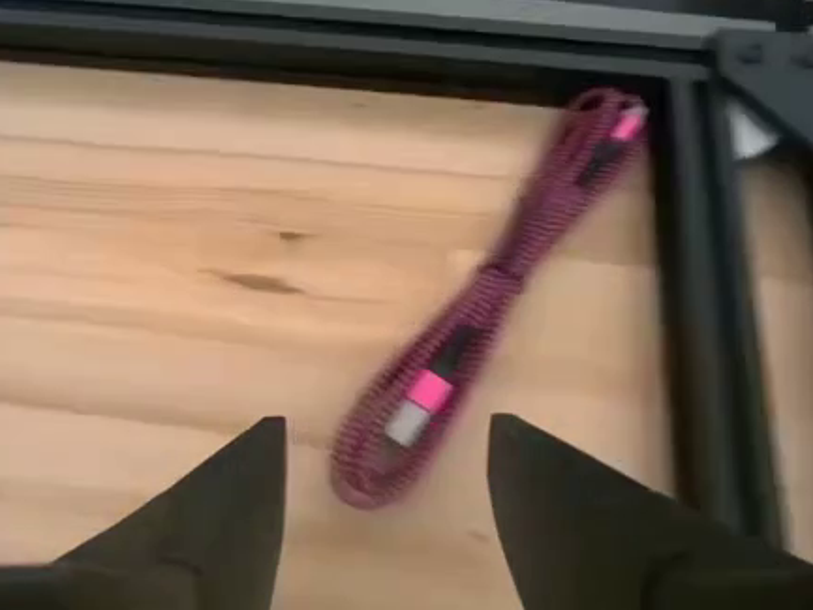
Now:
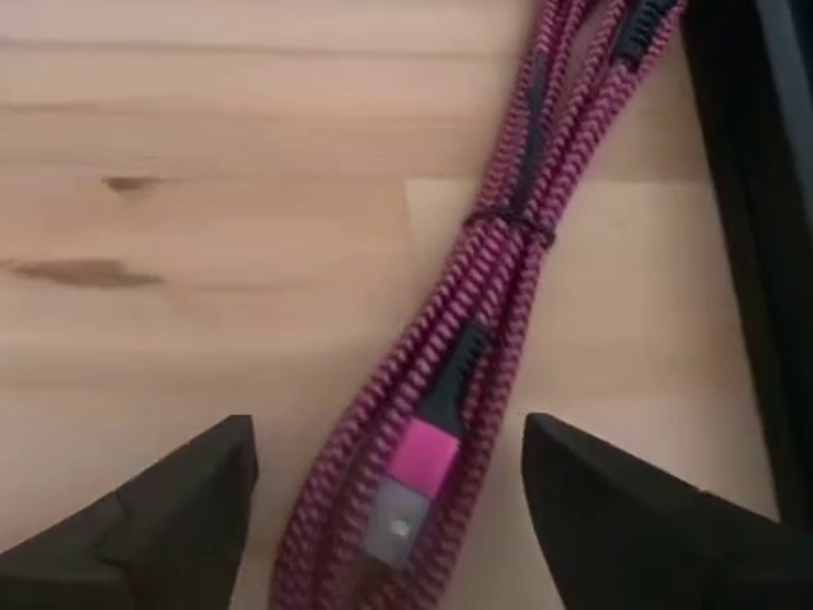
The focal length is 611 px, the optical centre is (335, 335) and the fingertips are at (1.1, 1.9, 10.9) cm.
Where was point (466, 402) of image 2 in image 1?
[458, 367]
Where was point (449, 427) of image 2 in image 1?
[446, 377]
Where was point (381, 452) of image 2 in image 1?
[400, 389]
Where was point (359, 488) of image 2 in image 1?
[386, 406]
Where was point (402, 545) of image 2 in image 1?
[409, 435]
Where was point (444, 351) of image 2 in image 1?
[449, 336]
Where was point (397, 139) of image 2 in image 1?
[446, 224]
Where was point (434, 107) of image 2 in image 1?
[473, 207]
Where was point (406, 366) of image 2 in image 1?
[425, 342]
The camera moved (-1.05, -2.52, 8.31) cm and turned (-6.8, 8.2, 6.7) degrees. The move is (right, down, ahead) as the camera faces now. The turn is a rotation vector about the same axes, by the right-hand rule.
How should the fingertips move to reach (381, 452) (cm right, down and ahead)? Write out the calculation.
Same point in image 1: (400, 389)
Lens distortion: small
With the camera's turn undone = (400, 389) rotated by (6.8, -8.2, -6.7) degrees = (314, 314)
Parallax in y = 314 - 452 = -138 px
Pixels from centre = 314 - 335 = -21 px
Depth = (focal length * move down - pixels from centre * move ahead) / parallax = (611 * (-2.52) - (-21) * 8.31) / (-138) = (-1539.72 - (-174.51)) / (-138) = -1365.21 / (-138) = 9.9 cm
Right of the camera = (x - centre x) * depth / focal length = (381 - 335) * 9.9 / 611 = 0.7 cm
Down from the camera = (y - centre y) * depth / focal length = (452 - 335) * 9.9 / 611 = 1.9 cm
Offset = (right, down, depth) - fingertips = (0.7, 1.9, 9.9) - (1.1, 1.9, 10.9) = (-0.4, 0.0, -1.0) cm
If I closed now, would that point be between the fingertips? yes
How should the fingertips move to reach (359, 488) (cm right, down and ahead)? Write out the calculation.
Same point in image 1: (386, 406)
Lens distortion: small
With the camera's turn undone = (386, 406) rotated by (6.8, -8.2, -6.7) degrees = (302, 332)
Parallax in y = 332 - 488 = -156 px
Pixels from centre = 332 - 335 = -3 px
Depth = (focal length * move down - pixels from centre * move ahead) / parallax = (611 * (-2.52) - (-3) * 8.31) / (-156) = (-1539.72 - (-24.93)) / (-156) = -1514.79 / (-156) = 9.7 cm
Right of the camera = (x - centre x) * depth / focal length = (359 - 335) * 9.7 / 611 = 0.4 cm
Down from the camera = (y - centre y) * depth / focal length = (488 - 335) * 9.7 / 611 = 2.4 cm
Offset = (right, down, depth) - fingertips = (0.4, 2.4, 9.7) - (1.1, 1.9, 10.9) = (-0.7, 0.5, -1.2) cm
If I closed now, would that point be between the fingertips? yes
